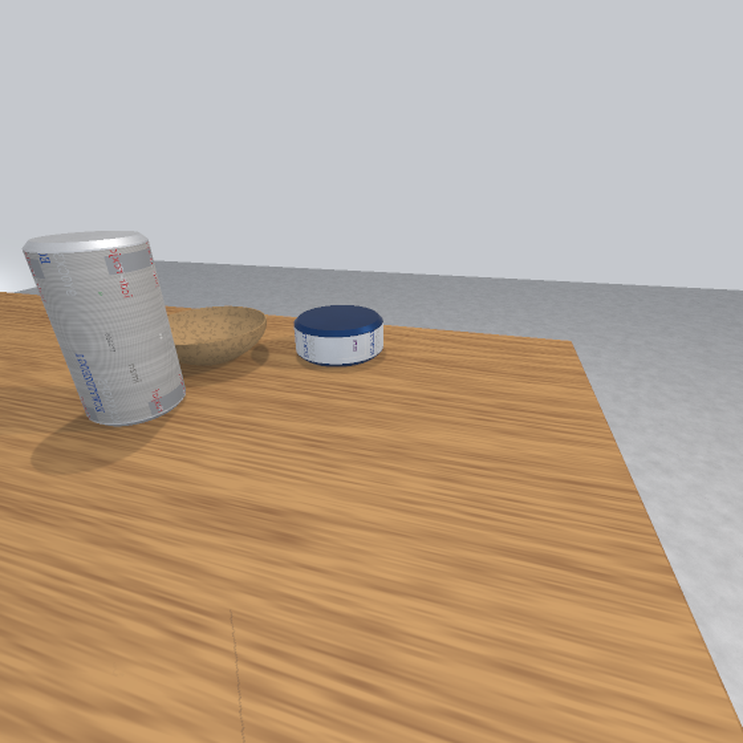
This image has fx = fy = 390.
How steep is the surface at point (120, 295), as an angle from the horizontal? 90°.
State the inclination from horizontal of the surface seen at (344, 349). 90°.
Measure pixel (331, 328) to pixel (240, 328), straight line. 4.7 inches.
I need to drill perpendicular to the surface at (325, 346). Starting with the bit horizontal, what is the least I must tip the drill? 0°.
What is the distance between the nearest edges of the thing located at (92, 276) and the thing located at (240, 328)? 0.3 inches.
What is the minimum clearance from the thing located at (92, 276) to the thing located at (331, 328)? 4.0 inches.
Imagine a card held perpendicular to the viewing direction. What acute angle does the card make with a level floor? 64°.
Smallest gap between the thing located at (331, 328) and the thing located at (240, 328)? 1.0 inches.
